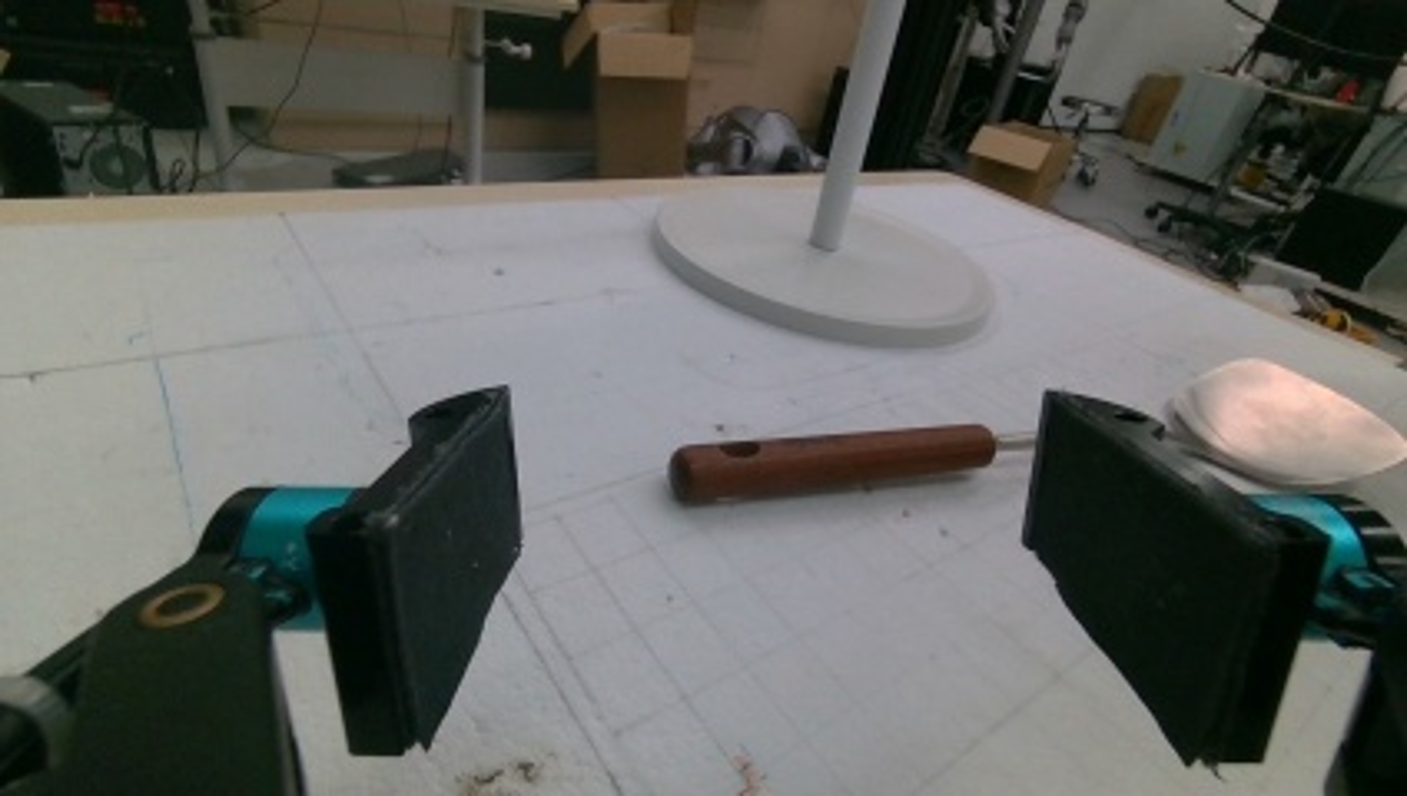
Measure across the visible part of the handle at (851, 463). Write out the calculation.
True size ≈ 2.0 cm
Edge pixels: (849, 434), (854, 490)
Apparent size = √((854 - 849)² + (490 - 434)²) = 56 px
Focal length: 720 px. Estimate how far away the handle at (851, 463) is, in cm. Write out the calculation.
Depth = focal length × true size / apparent size = 720 × 2.0 / 56 = 25.7 cm
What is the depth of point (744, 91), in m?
3.00
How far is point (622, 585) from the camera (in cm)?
20.7
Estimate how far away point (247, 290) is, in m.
0.31
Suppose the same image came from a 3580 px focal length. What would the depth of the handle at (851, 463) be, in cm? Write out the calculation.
Depth = focal length × true size / apparent size = 3580 × 2.0 / 56 = 127.9 cm
